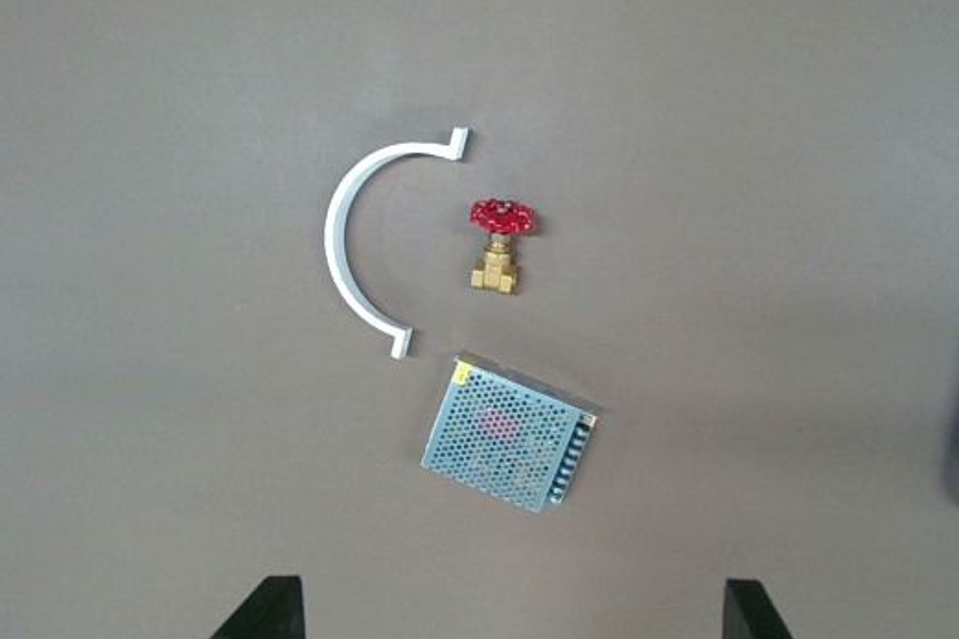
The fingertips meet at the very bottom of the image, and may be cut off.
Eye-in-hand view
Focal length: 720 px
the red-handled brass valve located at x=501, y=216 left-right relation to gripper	left
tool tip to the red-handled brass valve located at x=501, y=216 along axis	0.41 meters
